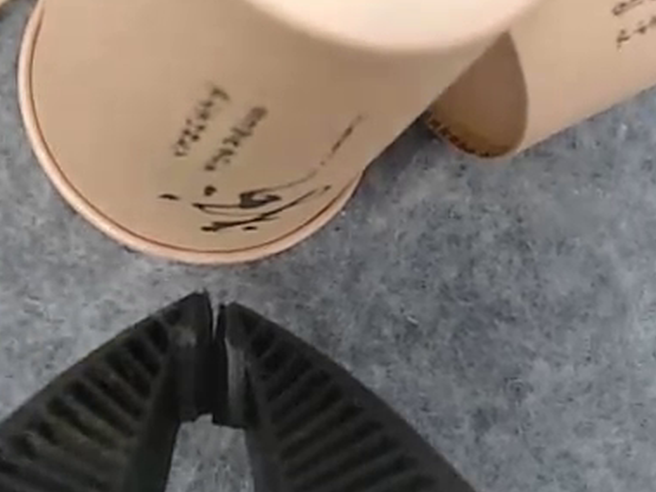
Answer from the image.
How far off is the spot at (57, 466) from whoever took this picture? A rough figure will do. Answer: 9 centimetres.
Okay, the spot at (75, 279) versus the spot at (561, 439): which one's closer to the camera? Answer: The spot at (75, 279).
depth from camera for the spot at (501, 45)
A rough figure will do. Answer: 13 centimetres.
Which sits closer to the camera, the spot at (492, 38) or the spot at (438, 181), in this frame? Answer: The spot at (492, 38).
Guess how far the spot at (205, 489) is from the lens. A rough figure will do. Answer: 15 centimetres.
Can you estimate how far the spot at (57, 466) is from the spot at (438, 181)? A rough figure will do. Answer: 11 centimetres.
